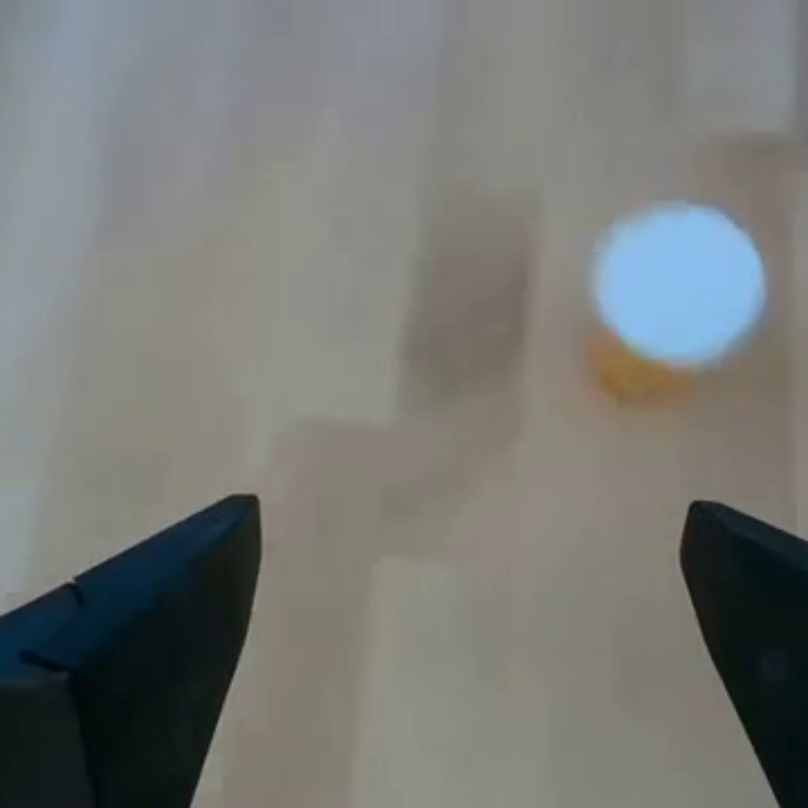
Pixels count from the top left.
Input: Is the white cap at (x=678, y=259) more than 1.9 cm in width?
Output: Yes.
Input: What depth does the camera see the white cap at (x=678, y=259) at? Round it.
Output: 20 cm.
